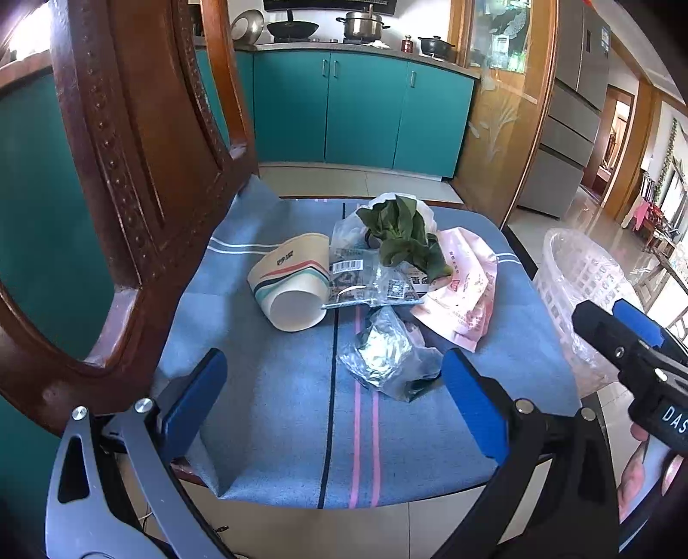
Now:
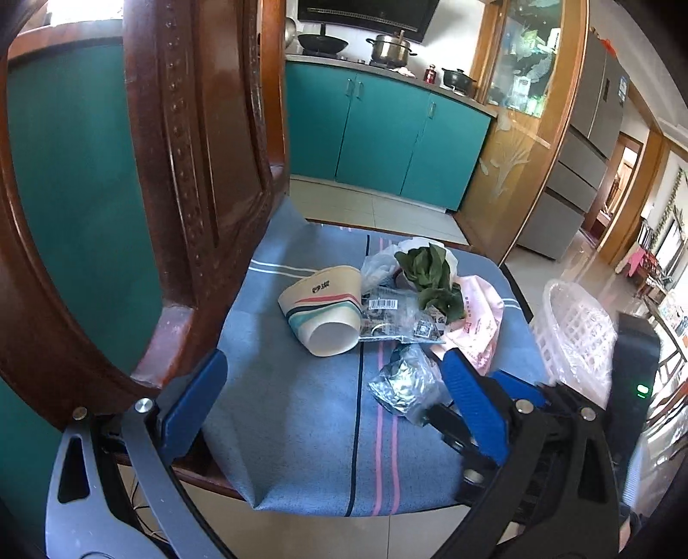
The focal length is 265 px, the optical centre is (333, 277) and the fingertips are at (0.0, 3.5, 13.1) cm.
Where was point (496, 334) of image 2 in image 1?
[490, 291]
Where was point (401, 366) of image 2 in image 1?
[371, 333]
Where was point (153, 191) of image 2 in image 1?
[89, 183]
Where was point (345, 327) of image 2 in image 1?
[306, 295]
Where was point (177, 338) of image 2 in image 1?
[124, 318]
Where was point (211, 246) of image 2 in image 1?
[155, 227]
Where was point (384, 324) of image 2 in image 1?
[351, 288]
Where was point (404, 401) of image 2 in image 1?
[378, 373]
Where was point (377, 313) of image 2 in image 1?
[348, 279]
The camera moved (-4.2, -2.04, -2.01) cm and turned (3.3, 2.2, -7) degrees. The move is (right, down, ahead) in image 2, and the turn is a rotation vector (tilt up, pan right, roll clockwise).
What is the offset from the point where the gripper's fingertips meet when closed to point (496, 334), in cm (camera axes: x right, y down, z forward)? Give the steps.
Match in image 1: (490, 291)
Lens distortion: too large to triangulate
Depth by eye ≈ 24.2 cm
Right of the camera ≈ 17.7 cm
Down from the camera ≈ 6.2 cm
From the fingertips = (right, down, depth) − fingertips = (17.7, 6.2, 24.2) − (0.0, 3.5, 13.1) = (17.7, 2.7, 11.1) cm
Between the fingers? no
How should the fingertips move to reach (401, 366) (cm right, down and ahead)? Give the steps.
Match in image 1: (371, 333)
Lens distortion: too large to triangulate
Depth by eye ≈ 20.5 cm
Right of the camera ≈ 5.7 cm
Down from the camera ≈ 7.4 cm
From the fingertips = (right, down, depth) − fingertips = (5.7, 7.4, 20.5) − (0.0, 3.5, 13.1) = (5.7, 3.9, 7.4) cm
Between the fingers? no
